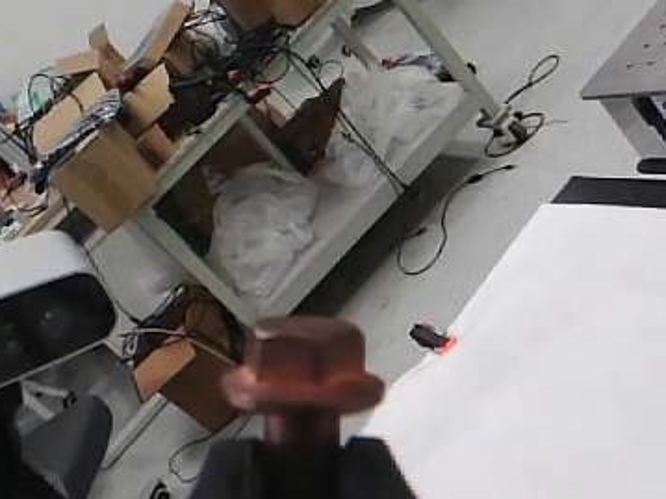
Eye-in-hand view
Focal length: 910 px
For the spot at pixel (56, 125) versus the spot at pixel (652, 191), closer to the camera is the spot at pixel (652, 191).
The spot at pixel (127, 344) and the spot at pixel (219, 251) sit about 0.40 metres from each other.
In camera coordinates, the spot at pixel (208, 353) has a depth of 2.67 metres.
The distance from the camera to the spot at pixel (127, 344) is 2.81 metres.
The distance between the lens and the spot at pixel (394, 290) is 2.58 metres.
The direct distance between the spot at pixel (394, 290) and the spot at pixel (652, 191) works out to 1.82 metres.
